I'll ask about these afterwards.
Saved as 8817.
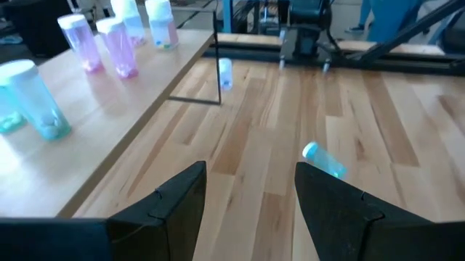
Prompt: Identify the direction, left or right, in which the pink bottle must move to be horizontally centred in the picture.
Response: Right

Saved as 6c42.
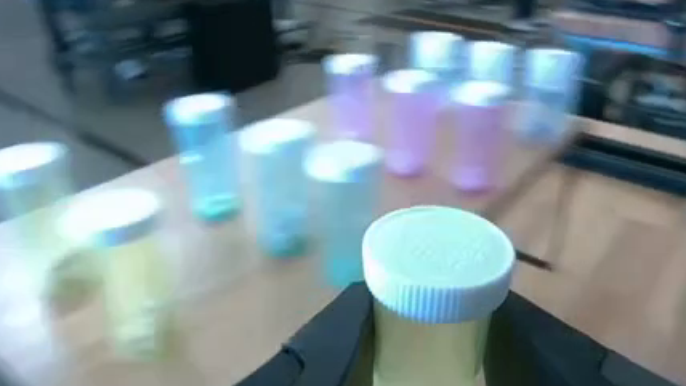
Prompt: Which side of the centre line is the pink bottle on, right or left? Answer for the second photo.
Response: Right

